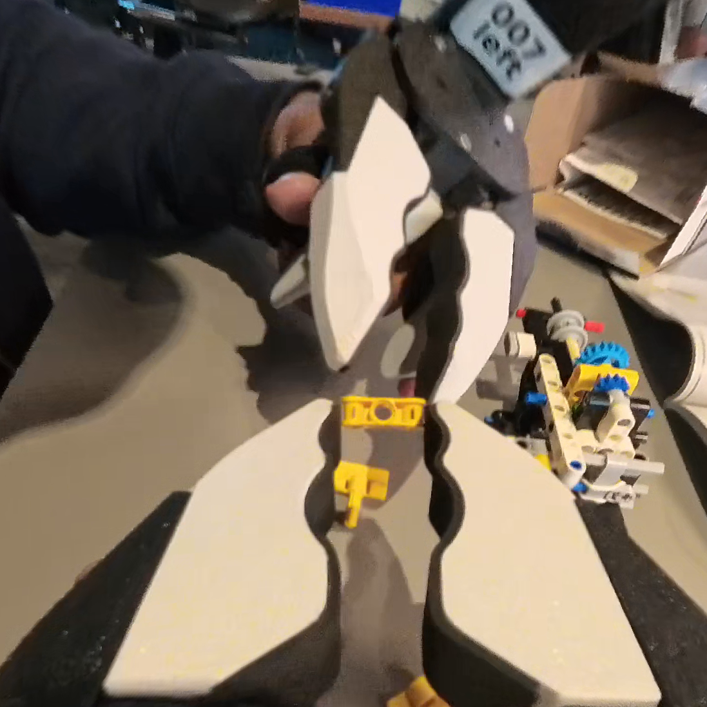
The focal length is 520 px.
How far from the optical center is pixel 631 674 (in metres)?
0.058

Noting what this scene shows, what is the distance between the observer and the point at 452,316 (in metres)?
0.172

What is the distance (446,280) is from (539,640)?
14.1 cm

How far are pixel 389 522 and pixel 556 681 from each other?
0.489 ft

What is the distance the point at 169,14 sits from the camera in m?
0.566

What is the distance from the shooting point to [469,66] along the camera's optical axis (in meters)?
0.223

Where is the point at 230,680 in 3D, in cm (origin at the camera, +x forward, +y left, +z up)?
(5.9, 1.5, -4.0)

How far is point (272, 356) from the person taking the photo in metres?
0.279

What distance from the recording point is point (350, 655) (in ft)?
0.524

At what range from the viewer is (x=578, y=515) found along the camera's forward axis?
0.281ft

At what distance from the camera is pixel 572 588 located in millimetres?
71

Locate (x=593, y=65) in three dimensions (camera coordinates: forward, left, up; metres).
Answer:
(0.441, -0.191, 0.221)

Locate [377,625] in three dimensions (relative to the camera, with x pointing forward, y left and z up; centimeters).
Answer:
(16.8, -0.9, -9.5)

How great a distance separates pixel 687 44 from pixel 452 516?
7.402 feet

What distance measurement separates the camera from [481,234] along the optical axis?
0.195 metres
